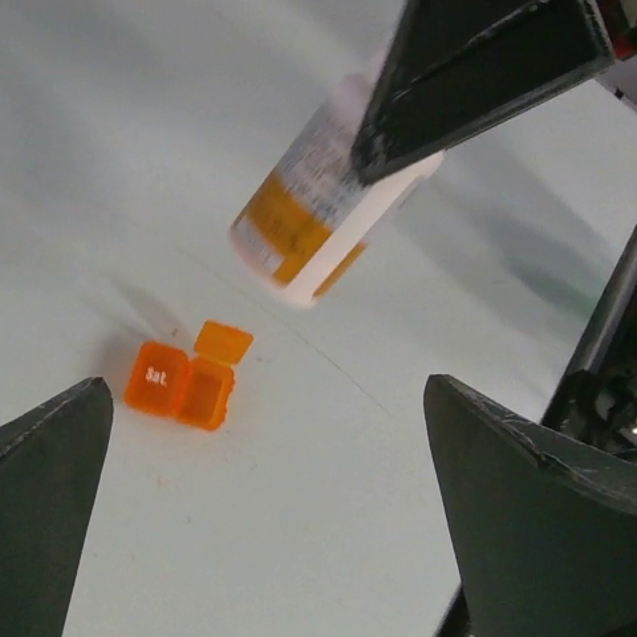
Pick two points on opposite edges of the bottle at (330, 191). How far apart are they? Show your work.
Actual span ≈ 4.3 cm
Opposite edges: (285, 152), (371, 228)
Apparent span = √((371 - 285)² + (228 - 152)²) = 115 px
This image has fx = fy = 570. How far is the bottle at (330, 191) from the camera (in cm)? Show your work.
Distance = focal length × actual span / apparent span = 570 × 4.3 / 115 = 21.3 cm
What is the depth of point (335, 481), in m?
0.36
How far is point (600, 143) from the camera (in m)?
0.53
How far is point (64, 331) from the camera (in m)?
0.34
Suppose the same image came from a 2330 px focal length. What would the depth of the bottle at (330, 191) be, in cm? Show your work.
Distance = focal length × actual span / apparent span = 2330 × 4.3 / 115 = 87.1 cm
